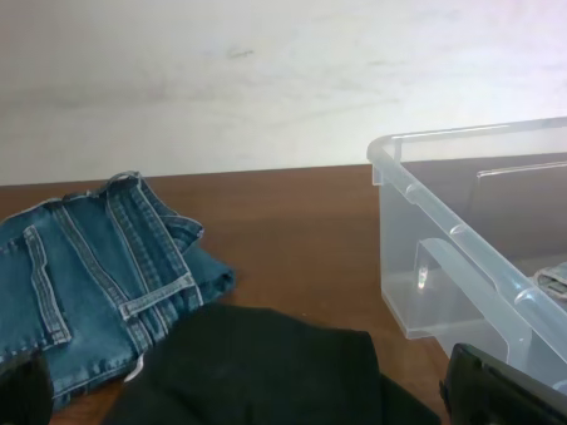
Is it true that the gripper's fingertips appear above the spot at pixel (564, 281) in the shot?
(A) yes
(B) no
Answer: B
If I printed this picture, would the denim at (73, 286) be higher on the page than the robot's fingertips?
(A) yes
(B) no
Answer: A
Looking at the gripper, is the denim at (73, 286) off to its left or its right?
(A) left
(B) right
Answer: A
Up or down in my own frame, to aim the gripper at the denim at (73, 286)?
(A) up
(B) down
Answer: B
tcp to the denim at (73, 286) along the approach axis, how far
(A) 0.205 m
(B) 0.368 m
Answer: A
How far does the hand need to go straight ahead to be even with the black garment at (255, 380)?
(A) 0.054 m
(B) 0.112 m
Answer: B
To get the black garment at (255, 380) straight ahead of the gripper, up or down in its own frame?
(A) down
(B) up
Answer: A
